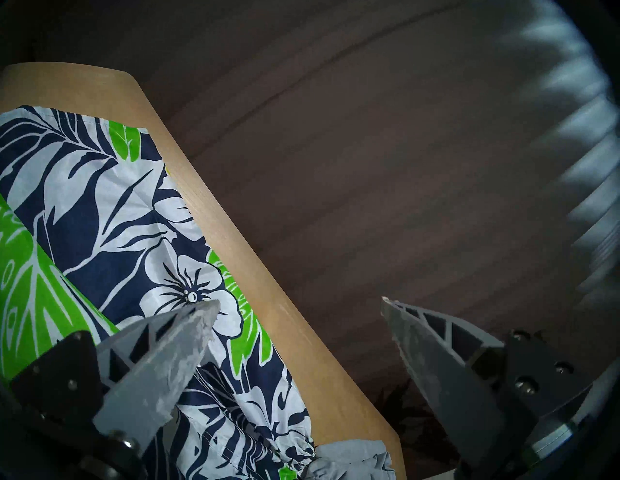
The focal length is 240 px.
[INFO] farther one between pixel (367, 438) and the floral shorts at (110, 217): pixel (367, 438)
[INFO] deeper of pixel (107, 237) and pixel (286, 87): pixel (286, 87)
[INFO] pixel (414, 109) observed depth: 782 mm
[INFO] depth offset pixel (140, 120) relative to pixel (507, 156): -509 mm
